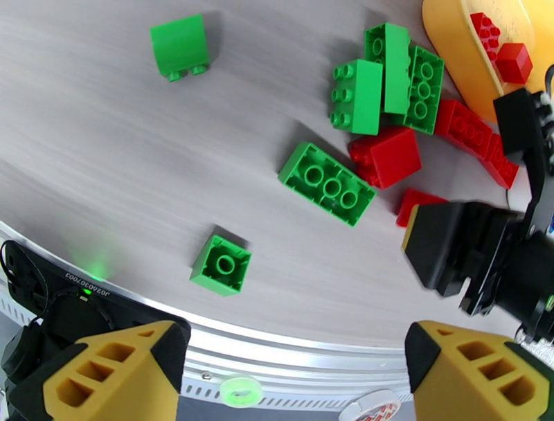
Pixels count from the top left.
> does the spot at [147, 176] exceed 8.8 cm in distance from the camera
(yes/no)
Yes.
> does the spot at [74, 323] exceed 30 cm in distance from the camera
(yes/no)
No.
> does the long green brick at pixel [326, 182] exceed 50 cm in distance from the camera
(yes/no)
No.
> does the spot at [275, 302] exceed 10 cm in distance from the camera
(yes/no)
Yes.
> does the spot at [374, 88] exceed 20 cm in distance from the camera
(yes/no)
No.
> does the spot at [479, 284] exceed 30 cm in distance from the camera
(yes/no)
No.
